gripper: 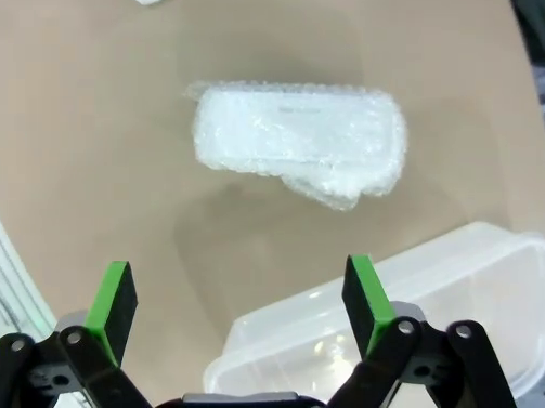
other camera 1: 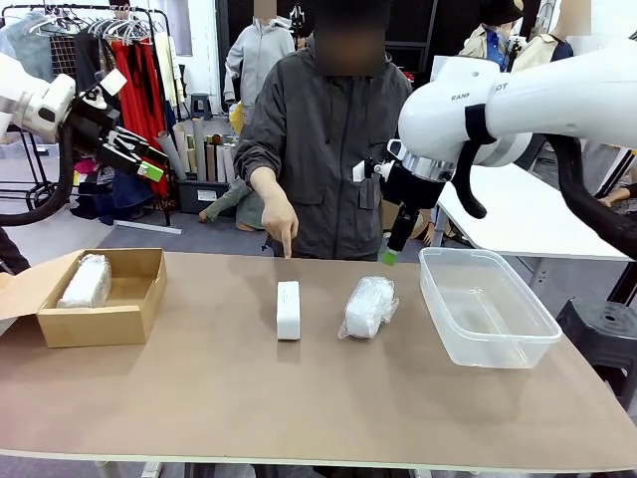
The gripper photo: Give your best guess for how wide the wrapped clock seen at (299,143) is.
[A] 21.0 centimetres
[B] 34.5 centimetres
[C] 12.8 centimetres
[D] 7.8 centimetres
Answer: D
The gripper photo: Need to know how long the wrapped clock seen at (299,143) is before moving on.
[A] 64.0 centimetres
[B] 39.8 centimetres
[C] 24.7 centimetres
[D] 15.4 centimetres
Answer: D
